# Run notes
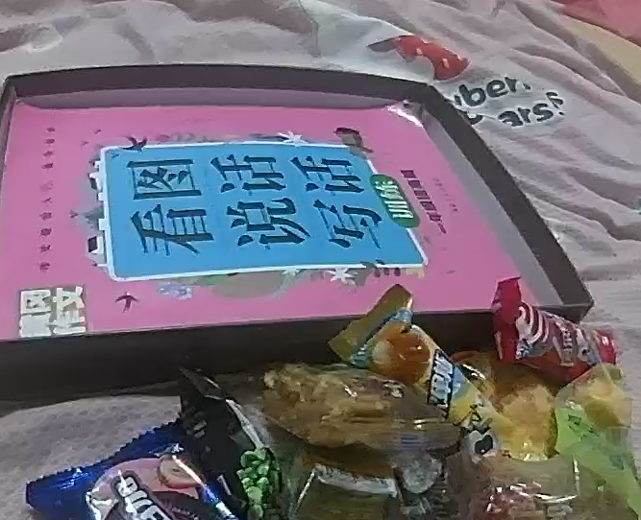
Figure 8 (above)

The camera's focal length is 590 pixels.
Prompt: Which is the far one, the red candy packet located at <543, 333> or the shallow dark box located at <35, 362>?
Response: The red candy packet.

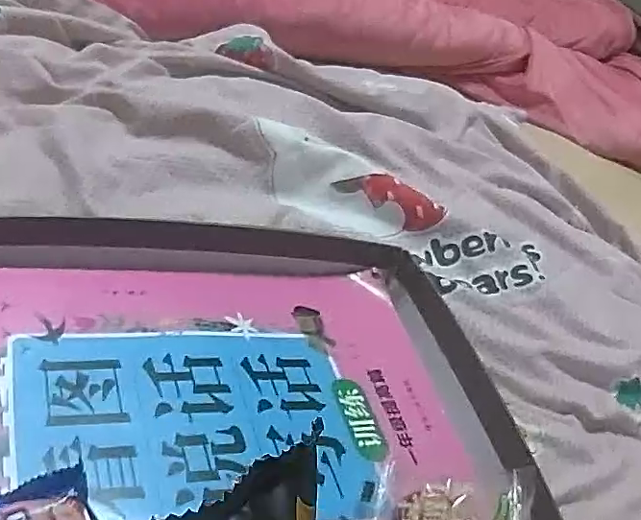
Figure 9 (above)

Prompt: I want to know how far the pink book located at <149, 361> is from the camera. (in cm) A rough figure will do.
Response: 27 centimeters.

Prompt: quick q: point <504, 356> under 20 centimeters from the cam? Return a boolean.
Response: False

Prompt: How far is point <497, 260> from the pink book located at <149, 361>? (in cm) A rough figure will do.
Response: 28 centimeters.

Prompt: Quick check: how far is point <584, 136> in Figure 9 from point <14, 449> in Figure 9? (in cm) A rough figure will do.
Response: 110 centimeters.

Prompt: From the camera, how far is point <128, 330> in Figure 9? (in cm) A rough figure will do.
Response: 29 centimeters.

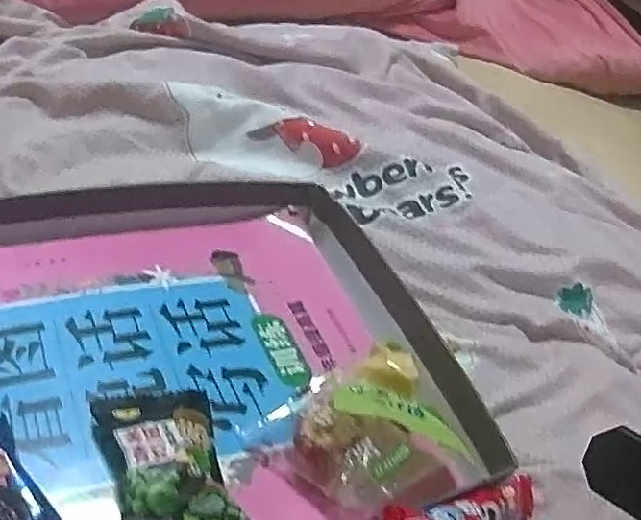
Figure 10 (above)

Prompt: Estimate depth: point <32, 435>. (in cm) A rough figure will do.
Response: 22 centimeters.

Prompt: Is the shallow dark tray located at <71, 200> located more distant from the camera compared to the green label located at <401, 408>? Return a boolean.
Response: True

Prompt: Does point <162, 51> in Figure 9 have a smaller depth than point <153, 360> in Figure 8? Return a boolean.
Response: False

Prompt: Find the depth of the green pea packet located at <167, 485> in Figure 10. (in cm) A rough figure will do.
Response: 21 centimeters.

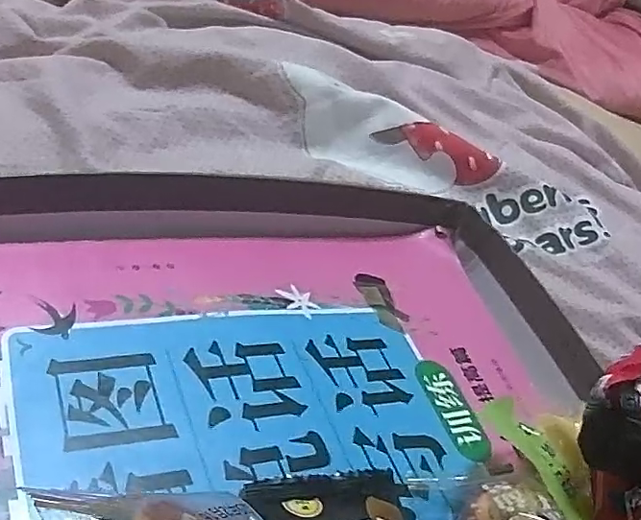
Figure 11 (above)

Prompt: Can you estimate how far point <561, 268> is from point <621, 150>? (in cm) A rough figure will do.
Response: 29 centimeters.

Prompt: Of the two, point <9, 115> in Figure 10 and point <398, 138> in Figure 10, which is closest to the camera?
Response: Point <9, 115> in Figure 10.

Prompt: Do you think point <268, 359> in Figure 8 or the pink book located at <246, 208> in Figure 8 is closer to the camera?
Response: Point <268, 359> in Figure 8.

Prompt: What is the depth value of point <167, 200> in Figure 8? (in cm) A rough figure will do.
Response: 32 centimeters.

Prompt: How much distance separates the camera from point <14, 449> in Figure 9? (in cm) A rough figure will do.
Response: 21 centimeters.

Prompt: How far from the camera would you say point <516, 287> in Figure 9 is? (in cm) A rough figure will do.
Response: 44 centimeters.

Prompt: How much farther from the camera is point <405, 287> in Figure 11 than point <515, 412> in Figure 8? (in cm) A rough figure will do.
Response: 5 centimeters.

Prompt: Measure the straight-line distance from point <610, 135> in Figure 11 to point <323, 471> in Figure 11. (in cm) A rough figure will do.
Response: 53 centimeters.

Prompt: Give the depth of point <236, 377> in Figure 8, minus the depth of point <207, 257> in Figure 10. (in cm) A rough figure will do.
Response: -11 centimeters.

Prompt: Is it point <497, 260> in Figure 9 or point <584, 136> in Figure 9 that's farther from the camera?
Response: Point <584, 136> in Figure 9.

